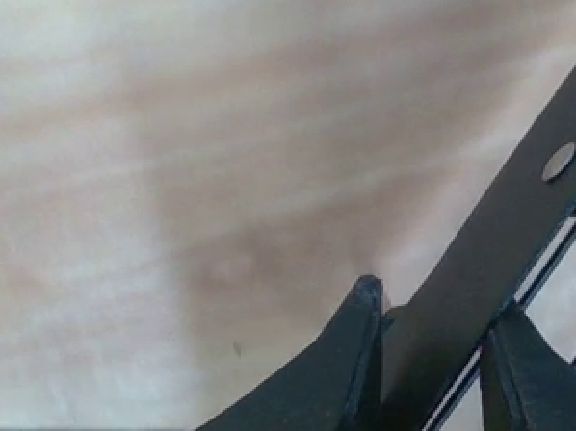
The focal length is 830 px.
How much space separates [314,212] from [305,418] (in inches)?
3.96

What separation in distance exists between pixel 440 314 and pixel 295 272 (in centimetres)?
5.1

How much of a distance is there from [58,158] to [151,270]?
0.097ft

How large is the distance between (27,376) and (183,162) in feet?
0.18

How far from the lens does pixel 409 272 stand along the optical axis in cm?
18.7

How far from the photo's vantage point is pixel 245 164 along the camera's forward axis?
0.603ft

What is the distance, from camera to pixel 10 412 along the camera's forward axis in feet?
0.60

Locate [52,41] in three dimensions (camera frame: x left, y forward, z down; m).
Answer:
(0.047, 0.180, -0.036)

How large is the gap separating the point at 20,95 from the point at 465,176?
9.5cm

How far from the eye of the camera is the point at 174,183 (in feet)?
0.60

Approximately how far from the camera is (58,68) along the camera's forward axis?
181 millimetres

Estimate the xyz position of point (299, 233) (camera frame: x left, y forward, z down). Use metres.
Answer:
(-0.003, 0.185, 0.004)

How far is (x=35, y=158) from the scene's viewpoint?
18.1cm

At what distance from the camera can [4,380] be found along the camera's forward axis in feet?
0.60

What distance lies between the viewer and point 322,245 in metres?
0.18

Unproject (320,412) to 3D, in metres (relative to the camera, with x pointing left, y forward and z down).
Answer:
(-0.004, 0.089, 0.021)

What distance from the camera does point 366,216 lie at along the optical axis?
0.609 ft

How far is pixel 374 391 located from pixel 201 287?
0.216ft
